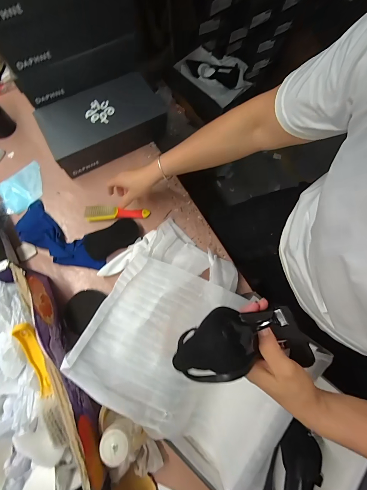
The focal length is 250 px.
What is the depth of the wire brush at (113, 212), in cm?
63.2
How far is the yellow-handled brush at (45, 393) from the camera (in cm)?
41.1
